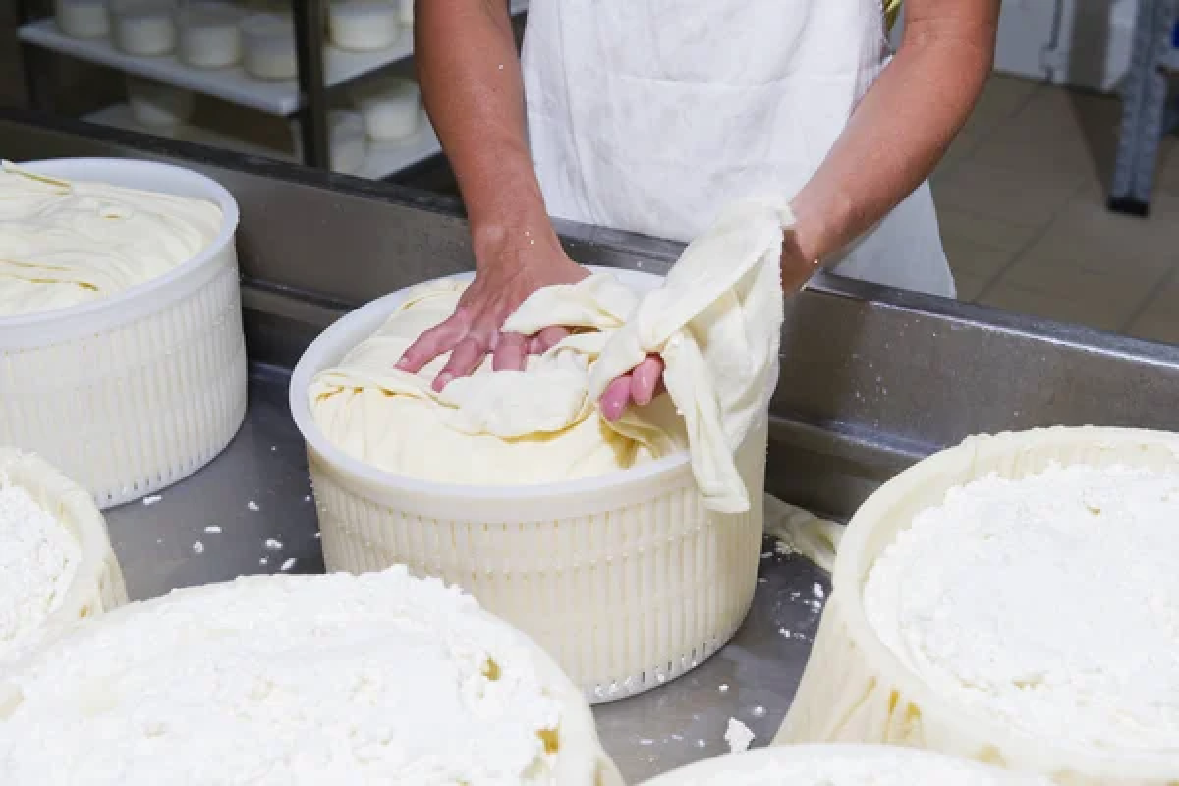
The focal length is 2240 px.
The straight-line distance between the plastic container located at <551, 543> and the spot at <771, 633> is 24 cm.
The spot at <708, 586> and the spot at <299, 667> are 44 cm apart.
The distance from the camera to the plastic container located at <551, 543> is 161 cm.
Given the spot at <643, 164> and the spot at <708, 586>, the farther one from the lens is the spot at <643, 164>.
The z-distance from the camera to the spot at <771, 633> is 176 cm.
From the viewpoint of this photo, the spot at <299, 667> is 133 cm away.
